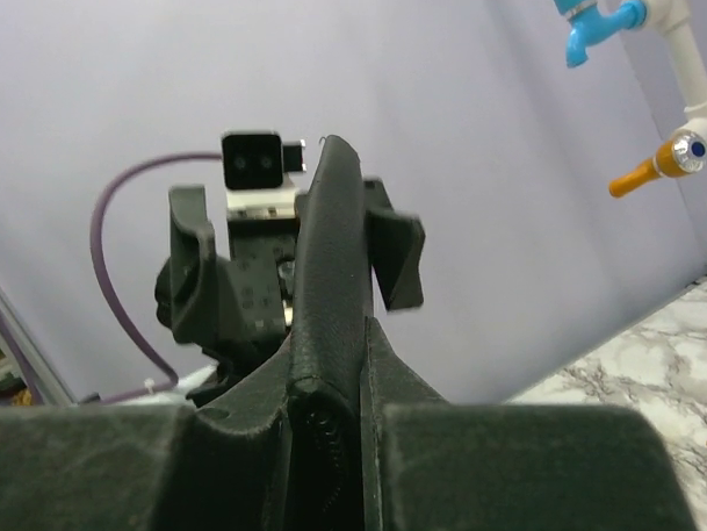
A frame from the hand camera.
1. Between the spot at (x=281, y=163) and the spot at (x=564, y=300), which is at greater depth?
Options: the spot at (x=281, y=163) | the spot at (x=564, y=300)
the spot at (x=564, y=300)
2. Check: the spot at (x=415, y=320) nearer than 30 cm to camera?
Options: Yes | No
No
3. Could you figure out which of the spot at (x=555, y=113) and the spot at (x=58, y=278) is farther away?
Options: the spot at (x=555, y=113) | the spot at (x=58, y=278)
the spot at (x=555, y=113)
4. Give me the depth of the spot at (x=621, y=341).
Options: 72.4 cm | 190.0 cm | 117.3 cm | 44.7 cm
72.4 cm
